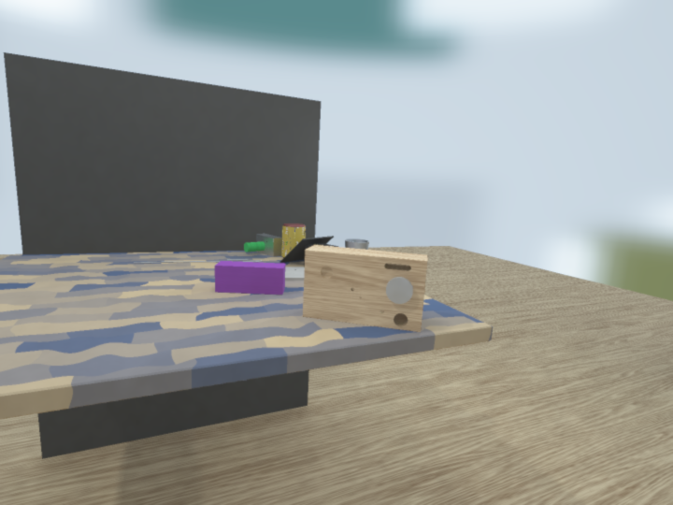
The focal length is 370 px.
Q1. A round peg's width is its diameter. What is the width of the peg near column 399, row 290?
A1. About 5 cm.

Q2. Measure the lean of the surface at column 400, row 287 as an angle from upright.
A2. About 0 degrees.

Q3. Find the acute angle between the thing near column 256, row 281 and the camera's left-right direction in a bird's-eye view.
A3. About 2 degrees.

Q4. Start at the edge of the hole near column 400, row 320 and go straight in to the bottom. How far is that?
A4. About 3 cm.

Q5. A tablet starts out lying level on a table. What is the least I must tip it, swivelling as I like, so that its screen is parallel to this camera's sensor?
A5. About 80 degrees.

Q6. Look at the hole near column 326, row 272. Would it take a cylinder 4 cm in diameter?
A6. No.

